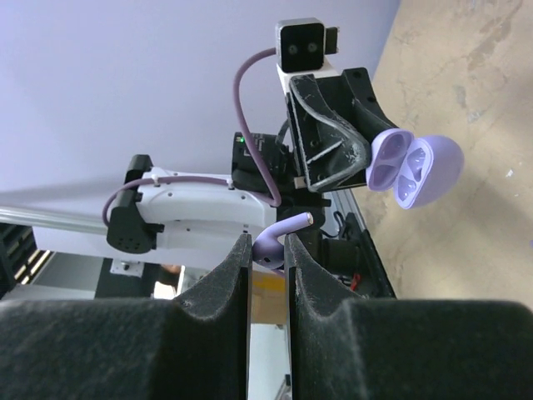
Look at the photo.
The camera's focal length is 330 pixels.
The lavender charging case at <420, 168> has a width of 5.0 cm.
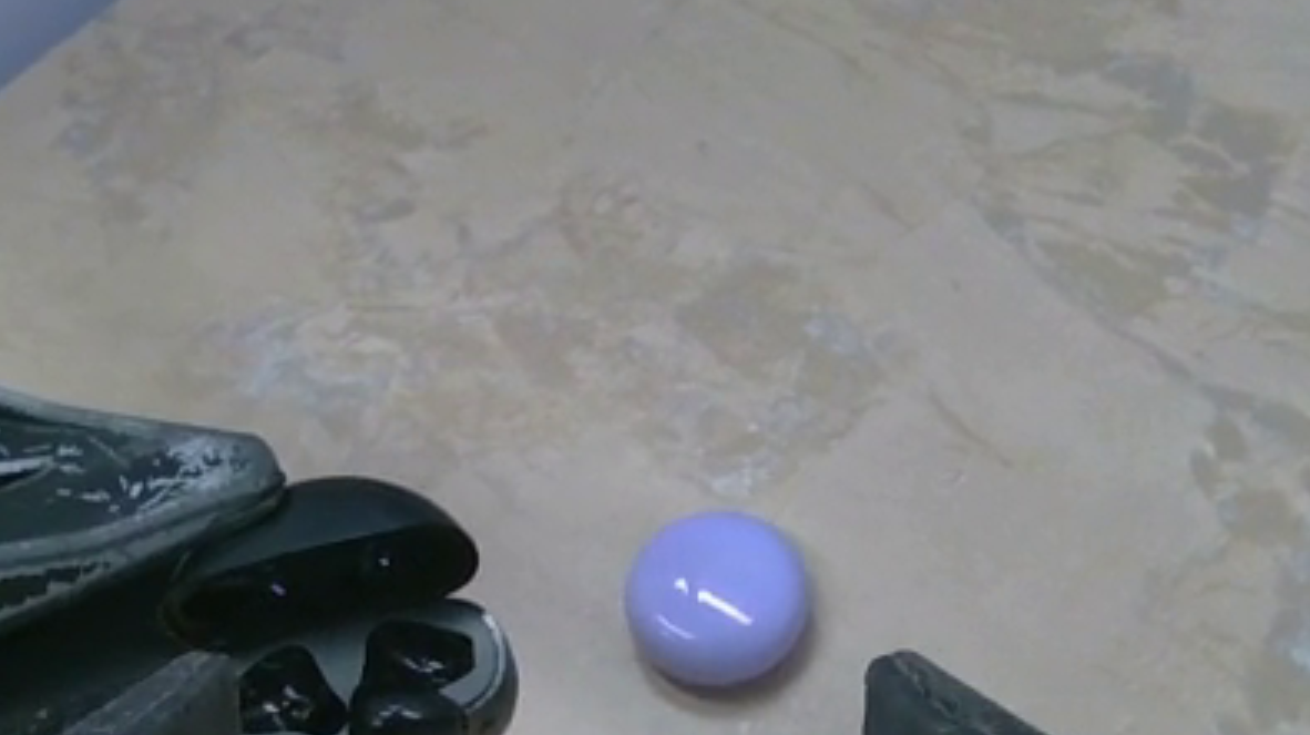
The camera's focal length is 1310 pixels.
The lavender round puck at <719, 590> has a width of 4.8 cm.
